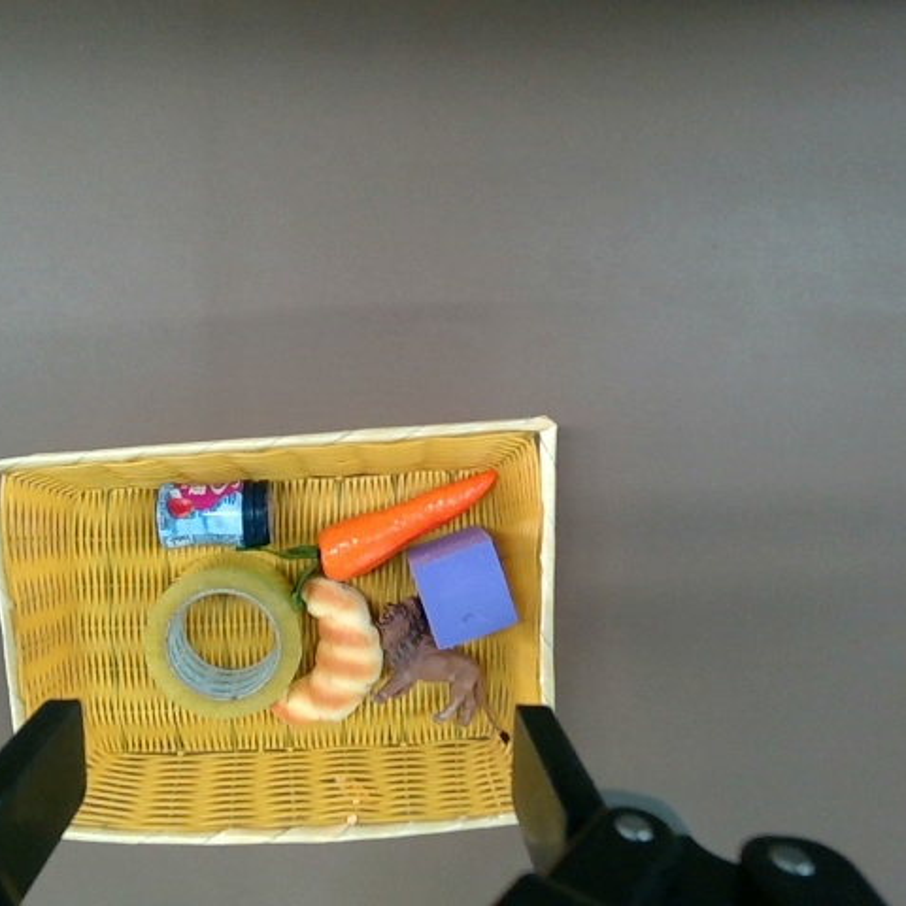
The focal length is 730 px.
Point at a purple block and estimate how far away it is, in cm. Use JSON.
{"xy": [455, 567], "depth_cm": 50.3}
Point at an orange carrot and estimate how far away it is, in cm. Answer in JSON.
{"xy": [355, 546], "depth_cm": 52.6}
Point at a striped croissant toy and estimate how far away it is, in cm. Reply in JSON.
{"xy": [346, 669], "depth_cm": 53.6}
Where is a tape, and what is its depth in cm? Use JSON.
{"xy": [208, 689], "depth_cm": 53.4}
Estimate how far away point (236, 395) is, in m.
0.549
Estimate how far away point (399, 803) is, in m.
0.531
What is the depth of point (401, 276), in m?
0.538
